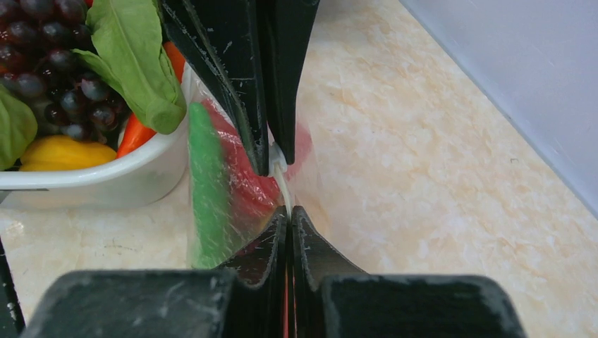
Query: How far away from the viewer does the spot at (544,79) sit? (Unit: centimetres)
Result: 48.2
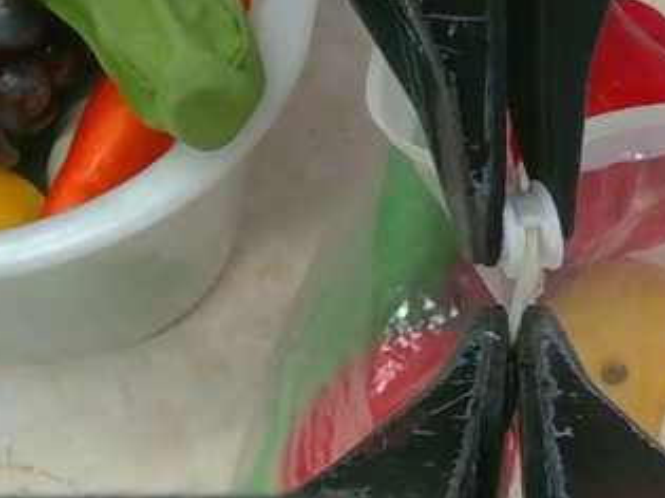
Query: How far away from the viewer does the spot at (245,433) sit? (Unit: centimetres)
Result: 38.1
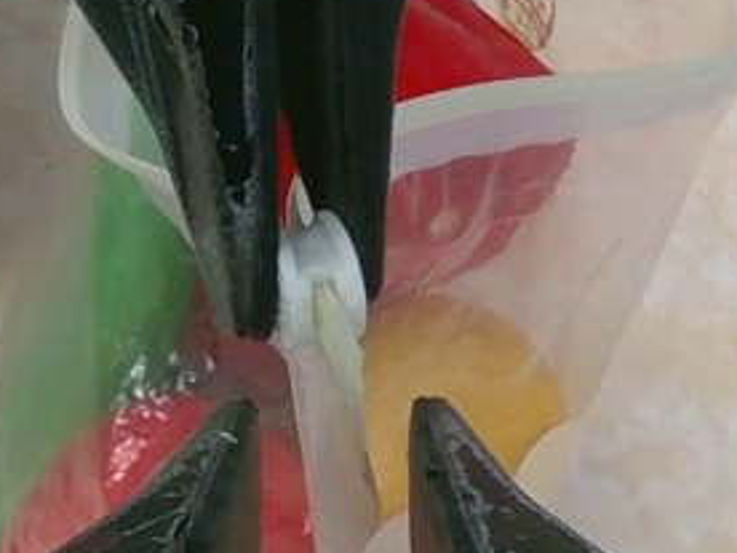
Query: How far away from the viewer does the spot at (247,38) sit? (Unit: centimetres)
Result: 11.1
